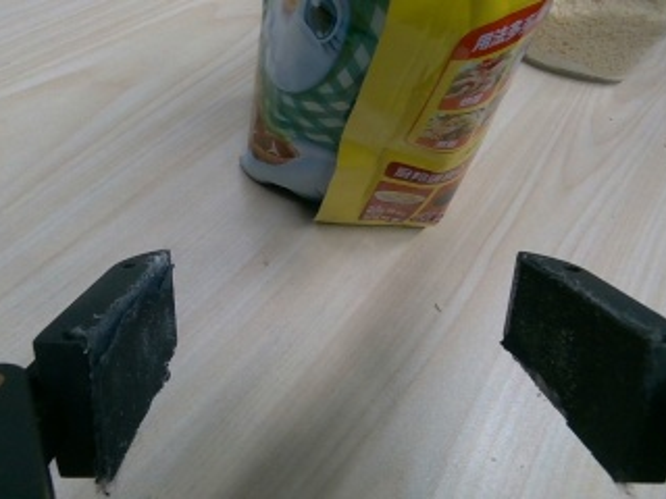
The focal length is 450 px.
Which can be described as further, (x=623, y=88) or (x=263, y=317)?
(x=623, y=88)

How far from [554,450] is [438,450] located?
0.122 feet

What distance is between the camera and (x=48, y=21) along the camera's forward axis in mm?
196

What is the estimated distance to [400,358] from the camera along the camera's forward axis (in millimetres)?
147

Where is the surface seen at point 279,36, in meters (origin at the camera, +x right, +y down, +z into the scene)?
(-0.013, -0.052, 0.110)

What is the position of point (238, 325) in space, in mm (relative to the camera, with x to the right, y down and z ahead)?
(-30, 24, 141)

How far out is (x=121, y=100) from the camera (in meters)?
0.18

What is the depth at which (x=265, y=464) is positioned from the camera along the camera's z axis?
0.12 metres

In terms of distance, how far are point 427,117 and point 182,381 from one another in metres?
0.10

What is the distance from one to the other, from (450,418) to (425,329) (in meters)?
0.03

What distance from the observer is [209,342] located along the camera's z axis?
5.37 inches

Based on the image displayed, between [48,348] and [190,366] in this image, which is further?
[190,366]

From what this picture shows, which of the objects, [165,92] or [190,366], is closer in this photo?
[190,366]

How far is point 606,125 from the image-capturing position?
0.23m

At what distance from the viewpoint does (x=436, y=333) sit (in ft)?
0.50

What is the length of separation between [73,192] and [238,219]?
58mm

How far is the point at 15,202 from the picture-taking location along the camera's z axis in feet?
0.48
